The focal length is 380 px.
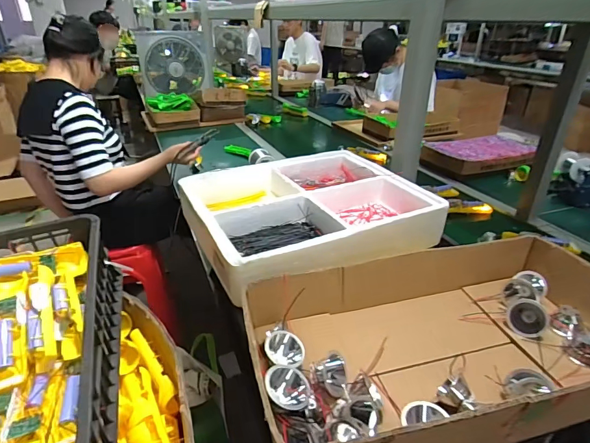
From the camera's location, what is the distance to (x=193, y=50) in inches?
78.89

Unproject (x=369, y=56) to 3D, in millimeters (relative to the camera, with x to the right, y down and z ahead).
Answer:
(382, -845, 1939)

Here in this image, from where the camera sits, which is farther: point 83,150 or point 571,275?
point 83,150

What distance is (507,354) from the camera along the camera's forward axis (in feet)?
1.450

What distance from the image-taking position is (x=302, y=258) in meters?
0.529

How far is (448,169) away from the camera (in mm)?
1315

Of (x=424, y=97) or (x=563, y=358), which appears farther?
(x=424, y=97)

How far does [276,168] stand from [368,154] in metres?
0.790

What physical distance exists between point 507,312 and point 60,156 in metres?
1.258

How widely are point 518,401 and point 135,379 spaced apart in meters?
0.551

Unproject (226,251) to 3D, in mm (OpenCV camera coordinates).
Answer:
(-91, 40, 507)

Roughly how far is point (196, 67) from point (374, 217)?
172.5cm

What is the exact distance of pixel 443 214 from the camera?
618mm

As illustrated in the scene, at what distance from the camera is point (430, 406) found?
0.349 metres

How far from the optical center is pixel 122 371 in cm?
62.6

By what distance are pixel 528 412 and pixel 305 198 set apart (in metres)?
0.435

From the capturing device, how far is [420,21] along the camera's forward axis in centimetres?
63.9

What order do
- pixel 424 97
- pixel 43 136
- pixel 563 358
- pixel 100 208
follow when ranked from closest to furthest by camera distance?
pixel 563 358 → pixel 424 97 → pixel 43 136 → pixel 100 208

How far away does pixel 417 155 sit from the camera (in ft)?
2.436

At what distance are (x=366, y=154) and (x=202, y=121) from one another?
0.819 m

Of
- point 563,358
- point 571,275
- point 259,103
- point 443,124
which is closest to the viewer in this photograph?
point 563,358

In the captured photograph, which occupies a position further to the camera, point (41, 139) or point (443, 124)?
point (443, 124)

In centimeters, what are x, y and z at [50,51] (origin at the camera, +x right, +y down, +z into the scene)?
(-78.1, -54.3, 121.3)
